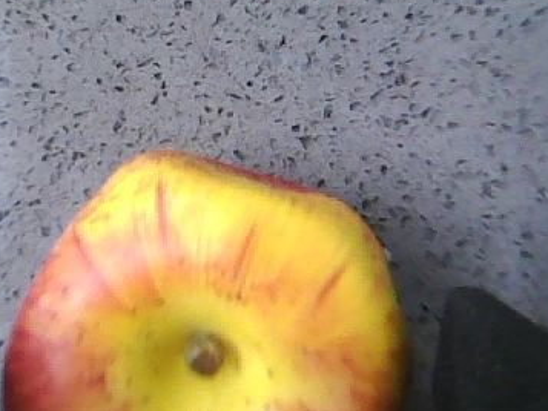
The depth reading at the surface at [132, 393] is 4.5 in.
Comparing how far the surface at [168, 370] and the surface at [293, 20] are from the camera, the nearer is the surface at [168, 370].
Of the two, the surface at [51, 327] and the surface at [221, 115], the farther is the surface at [221, 115].
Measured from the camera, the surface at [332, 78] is 7.4 in away.
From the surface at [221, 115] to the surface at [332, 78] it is 1.1 in.
